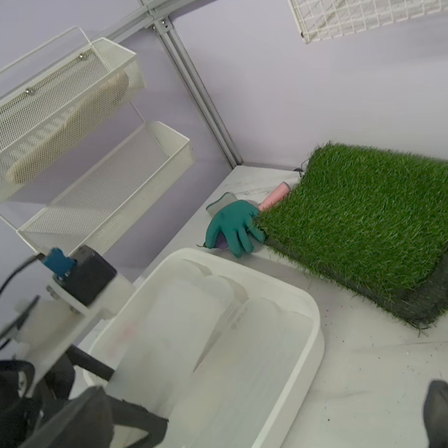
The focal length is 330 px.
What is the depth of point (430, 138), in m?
0.538
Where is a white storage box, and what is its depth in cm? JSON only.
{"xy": [224, 376], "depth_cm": 45.4}
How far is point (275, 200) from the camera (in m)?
0.678
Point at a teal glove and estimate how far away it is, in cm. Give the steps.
Pixel: (233, 222)
Opposite edges: (230, 250), (246, 201)
Span in pixels = √((246 - 230)² + (250 - 201)²) = 52 px
Physical span ≈ 11.2 cm
Distance from the camera = focal length · physical span / span in pixels = 330 · 11.2 / 52 = 71.1 cm
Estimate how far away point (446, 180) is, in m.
0.491
